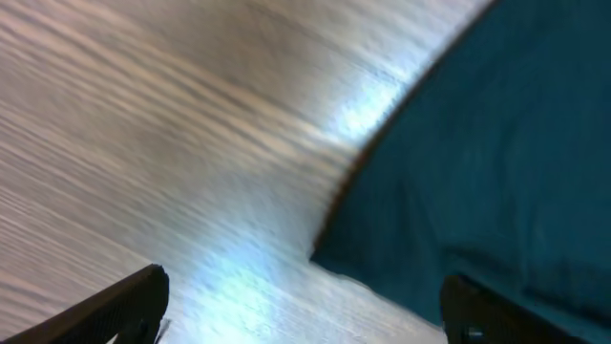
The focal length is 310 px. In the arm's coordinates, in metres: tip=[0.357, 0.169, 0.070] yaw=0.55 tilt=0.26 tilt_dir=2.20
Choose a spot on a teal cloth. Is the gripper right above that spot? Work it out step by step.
Teal cloth: at (475, 201)
Where the gripper would land: (307, 206)
Offset right in the picture ≈ 0.091 m
Offset up in the picture ≈ 0.005 m
Picture right, in the arm's axes = (cos(yaw), sin(yaw)) = (cos(0.55), sin(0.55)) = (0.853, 0.523)
Picture up, in the arm's axes = (-sin(yaw), cos(yaw)) = (-0.523, 0.853)
Move = offset right × picture right + offset up × picture up = 0.091 × (0.853, 0.523) + 0.005 × (-0.523, 0.853) = (0.075, 0.052) m
Target = tip + move = (0.357, 0.169) + (0.075, 0.052) = (0.432, 0.221) m
Distance to move = √(0.075² + 0.052²) = 0.091 m
Lined up (within 0.02 m)? 0.091 ≥ 0.02, so no
